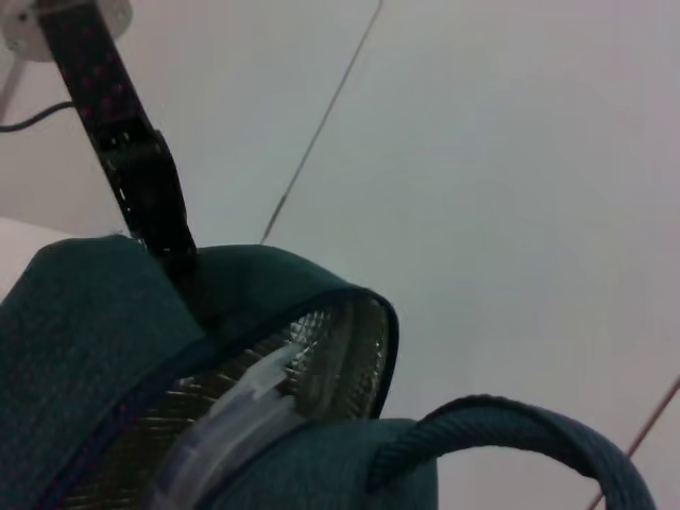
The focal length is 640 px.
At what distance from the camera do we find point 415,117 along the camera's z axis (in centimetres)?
51.4

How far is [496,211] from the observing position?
1.499 ft

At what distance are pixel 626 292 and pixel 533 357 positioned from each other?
0.233 ft

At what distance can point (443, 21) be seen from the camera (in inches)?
20.08

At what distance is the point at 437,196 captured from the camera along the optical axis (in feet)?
1.611

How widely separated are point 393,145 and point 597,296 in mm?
205

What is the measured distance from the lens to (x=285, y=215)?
23.28 inches

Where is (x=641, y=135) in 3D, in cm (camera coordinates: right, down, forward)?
(18.2, -7.5, 40.1)

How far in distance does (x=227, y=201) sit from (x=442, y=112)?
24.8 centimetres

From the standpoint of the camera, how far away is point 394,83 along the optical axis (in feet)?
1.747

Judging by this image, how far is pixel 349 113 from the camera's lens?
1.835ft

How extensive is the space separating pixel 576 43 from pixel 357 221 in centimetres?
21.0

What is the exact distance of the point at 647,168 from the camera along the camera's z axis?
0.396 m

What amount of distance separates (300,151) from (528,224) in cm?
23.7

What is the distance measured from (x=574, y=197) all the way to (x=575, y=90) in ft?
0.241

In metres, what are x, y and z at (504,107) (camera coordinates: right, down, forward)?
(0.113, -0.107, 0.466)

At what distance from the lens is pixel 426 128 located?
0.506 meters

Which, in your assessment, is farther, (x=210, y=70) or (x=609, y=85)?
(x=210, y=70)

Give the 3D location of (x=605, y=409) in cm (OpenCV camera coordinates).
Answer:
(15.5, 9.2, 39.0)

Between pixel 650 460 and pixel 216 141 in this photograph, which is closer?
pixel 650 460

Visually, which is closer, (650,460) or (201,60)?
(650,460)
